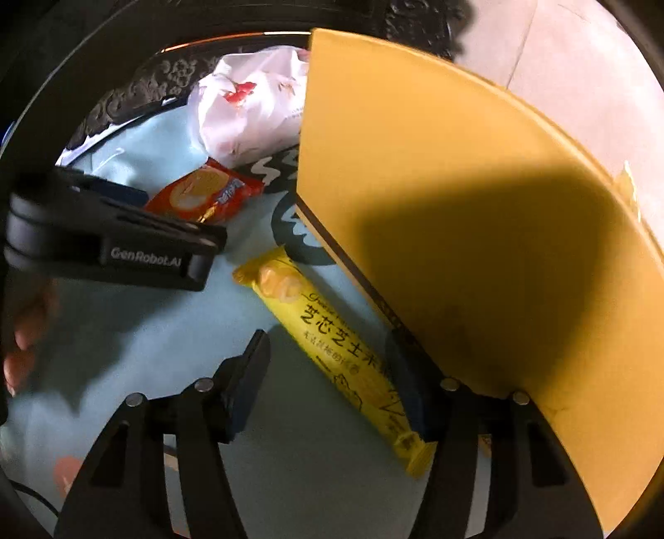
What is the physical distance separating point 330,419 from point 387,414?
0.026 meters

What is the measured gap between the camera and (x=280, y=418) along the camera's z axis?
10.0 cm

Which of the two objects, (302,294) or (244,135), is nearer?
(302,294)

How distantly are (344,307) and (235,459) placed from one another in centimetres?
9.6

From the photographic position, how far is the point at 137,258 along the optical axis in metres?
0.077

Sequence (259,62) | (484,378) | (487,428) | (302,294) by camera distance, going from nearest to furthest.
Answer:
(487,428) → (484,378) → (302,294) → (259,62)

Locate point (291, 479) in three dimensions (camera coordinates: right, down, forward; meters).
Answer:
(-0.017, 0.092, 0.084)

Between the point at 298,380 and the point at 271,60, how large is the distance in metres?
0.263

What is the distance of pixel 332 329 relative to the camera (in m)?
0.109

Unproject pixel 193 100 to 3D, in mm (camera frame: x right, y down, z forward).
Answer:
(-115, -144, 157)

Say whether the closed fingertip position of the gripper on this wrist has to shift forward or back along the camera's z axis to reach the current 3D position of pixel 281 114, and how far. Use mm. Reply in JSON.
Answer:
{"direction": "forward", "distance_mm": 55}

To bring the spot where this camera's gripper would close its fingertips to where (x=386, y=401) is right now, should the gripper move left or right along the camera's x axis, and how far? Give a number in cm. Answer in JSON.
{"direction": "right", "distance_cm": 2.3}

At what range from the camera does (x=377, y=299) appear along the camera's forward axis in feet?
0.416

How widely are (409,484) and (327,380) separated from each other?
6.8 cm

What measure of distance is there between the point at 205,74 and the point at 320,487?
352 mm

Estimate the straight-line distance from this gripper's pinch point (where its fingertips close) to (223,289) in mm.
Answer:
64

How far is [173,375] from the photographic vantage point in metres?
0.102

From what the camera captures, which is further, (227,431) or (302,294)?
(302,294)

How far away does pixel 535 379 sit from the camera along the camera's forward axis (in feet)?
0.198

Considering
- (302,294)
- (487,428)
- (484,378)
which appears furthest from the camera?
(302,294)

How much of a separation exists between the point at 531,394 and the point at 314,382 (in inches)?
3.70

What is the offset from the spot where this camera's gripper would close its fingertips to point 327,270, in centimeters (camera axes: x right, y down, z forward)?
(-0.2, -3.7, 1.7)

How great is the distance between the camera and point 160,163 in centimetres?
18.6

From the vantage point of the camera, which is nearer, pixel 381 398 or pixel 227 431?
pixel 227 431

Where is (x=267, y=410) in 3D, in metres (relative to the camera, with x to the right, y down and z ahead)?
(-0.028, 0.063, 0.101)

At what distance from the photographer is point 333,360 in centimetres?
10.4

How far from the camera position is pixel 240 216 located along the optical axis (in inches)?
6.36
